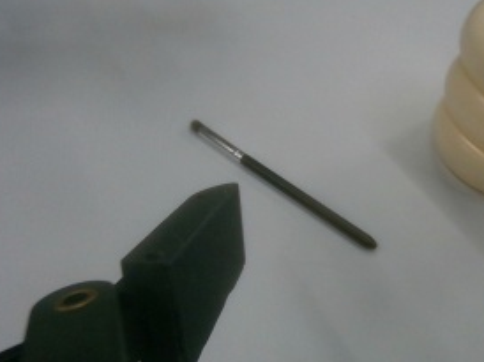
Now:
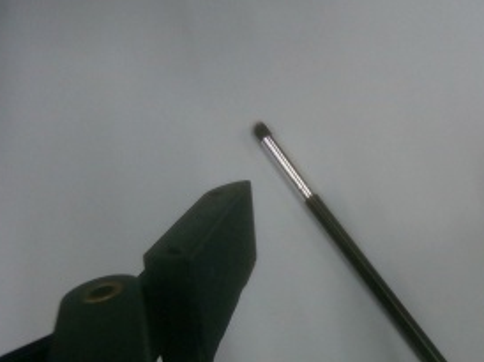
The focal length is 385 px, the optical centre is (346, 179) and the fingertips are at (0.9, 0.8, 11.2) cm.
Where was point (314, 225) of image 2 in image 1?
[252, 176]
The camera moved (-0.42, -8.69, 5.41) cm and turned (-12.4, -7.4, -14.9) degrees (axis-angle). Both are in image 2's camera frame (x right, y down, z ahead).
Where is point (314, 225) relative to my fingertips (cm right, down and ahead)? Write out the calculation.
Match in image 1: (252, 176)
Lens distortion: small
Without the rotation = (252, 176) rotated by (12.4, 7.4, 14.9) degrees = (316, 75)
Parallax in y = 75 - 225 = -150 px
Pixels from centre = 75 - 179 = -104 px
Depth = (focal length × move down - pixels from centre × move ahead) / parallax = (385 × (-8.69) - (-104) × 5.41) / (-150) = (-3345.65 - (-562.64)) / (-150) = -2783.01 / (-150) = 18.6 cm
Right of the camera = (x - centre x) × depth / focal length = (314 - 346) × 18.6 / 385 = -1.5 cm
Down from the camera = (y - centre y) × depth / focal length = (225 - 179) × 18.6 / 385 = 2.2 cm
From the fingertips = (right, down, depth) - fingertips = (-1.5, 2.2, 18.6) - (0.9, 0.8, 11.2) = (-2.4, 1.4, 7.4) cm
Between the fingers? no
